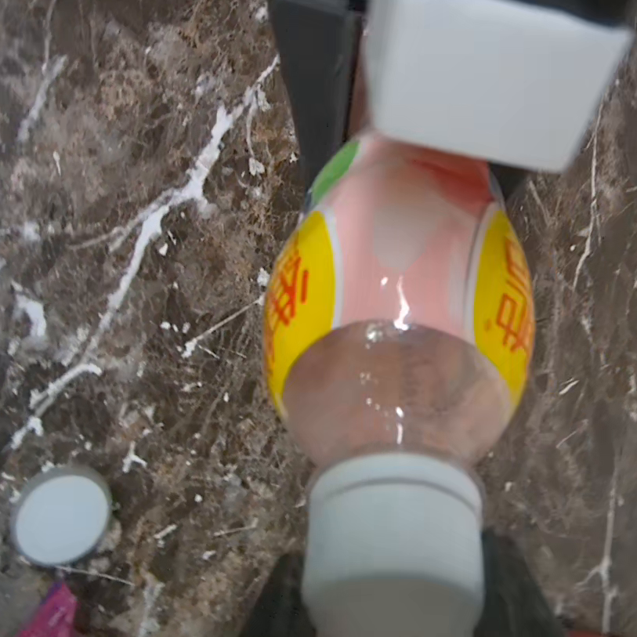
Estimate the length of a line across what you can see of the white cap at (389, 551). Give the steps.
Physical size ≈ 2.8 cm
Edges: (306, 551), (481, 551)
Apparent size = 481 − 306 = 175 px
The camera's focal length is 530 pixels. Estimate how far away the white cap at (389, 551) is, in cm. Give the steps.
Distance = focal length × physical size / apparent size = 530 × 2.8 / 175 = 8.5 cm
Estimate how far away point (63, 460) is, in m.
0.256
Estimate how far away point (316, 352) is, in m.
0.101
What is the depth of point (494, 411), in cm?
10.5
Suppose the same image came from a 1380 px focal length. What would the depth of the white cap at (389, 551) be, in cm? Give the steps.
Distance = focal length × physical size / apparent size = 1380 × 2.8 / 175 = 22.1 cm
